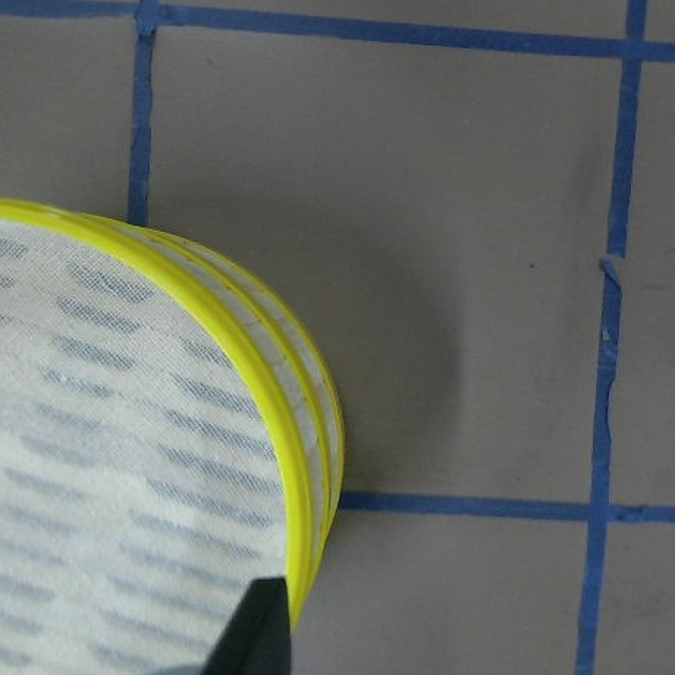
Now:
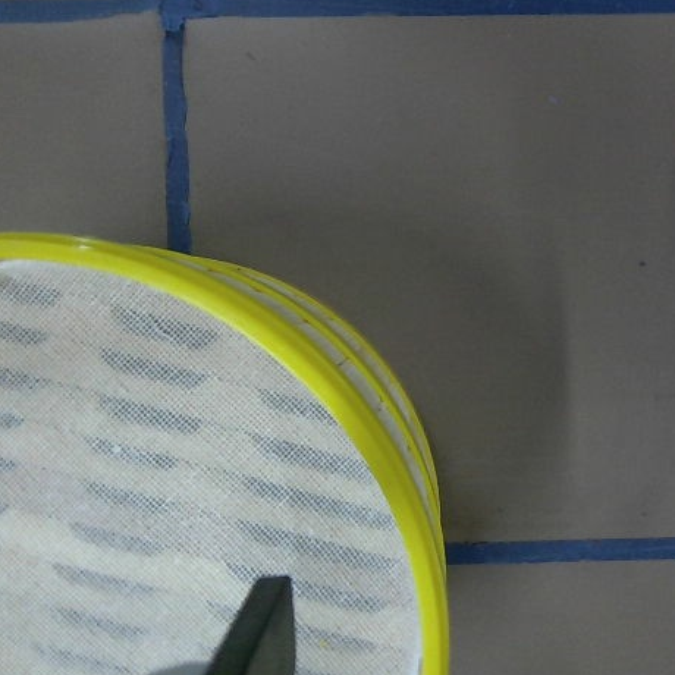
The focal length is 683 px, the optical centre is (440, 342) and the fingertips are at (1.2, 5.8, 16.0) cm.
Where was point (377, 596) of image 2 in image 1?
[267, 514]
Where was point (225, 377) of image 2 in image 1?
[155, 327]
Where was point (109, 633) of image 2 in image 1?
[46, 528]
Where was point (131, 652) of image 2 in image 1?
[63, 545]
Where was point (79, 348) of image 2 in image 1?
[39, 294]
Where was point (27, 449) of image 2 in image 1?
out of view
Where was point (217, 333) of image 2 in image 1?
[152, 291]
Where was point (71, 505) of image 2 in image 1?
[23, 421]
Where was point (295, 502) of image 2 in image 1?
[205, 433]
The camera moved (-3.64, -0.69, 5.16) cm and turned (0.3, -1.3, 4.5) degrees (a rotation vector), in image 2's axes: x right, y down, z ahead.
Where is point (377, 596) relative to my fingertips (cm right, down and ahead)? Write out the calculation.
Match in image 1: (267, 514)
Lens distortion: small
Without the rotation = (267, 514) rotated by (-0.3, 1.3, -4.5) degrees = (297, 529)
Disparity in x = 297 - 377 = -80 px
Pixels from centre = 297 - 440 = -143 px
Depth = (focal length × move right - pixels from centre × move ahead) / disparity = (683 × (-3.64) - (-143) × 5.16) / (-80) = (-2486.12 - (-737.88)) / (-80) = -1748.24 / (-80) = 21.9 cm
Right of the camera = (x - centre x) × depth / focal length = (377 - 440) × 21.9 / 683 = -2.0 cm
Down from the camera = (y - centre y) × depth / focal length = (596 - 342) × 21.9 / 683 = 8.1 cm
From the fingertips = (right, down, depth) - fingertips = (-2.0, 8.1, 21.9) - (1.2, 5.8, 16.0) = (-3.2, 2.3, 5.9) cm
Is that point where the fingertips would close? no
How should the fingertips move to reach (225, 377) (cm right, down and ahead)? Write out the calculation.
Match in image 1: (155, 327)
Lens distortion: small
Without the rotation = (155, 327) rotated by (-0.3, 1.3, -4.5) degrees = (173, 352)
Disparity in x = 173 - 225 = -52 px
Pixels from centre = 173 - 440 = -267 px
Depth = (focal length × move right - pixels from centre × move ahead) / disparity = (683 × (-3.64) - (-267) × 5.16) / (-52) = (-2486.12 - (-1377.72)) / (-52) = -1108.4 / (-52) = 21.3 cm
Right of the camera = (x - centre x) × depth / focal length = (225 - 440) × 21.3 / 683 = -6.7 cm
Down from the camera = (y - centre y) × depth / focal length = (377 - 342) × 21.3 / 683 = 1.1 cm
From the fingertips = (right, down, depth) - fingertips = (-6.7, 1.1, 21.3) - (1.2, 5.8, 16.0) = (-7.9, -4.7, 5.3) cm
Is that point where the fingertips would close? no
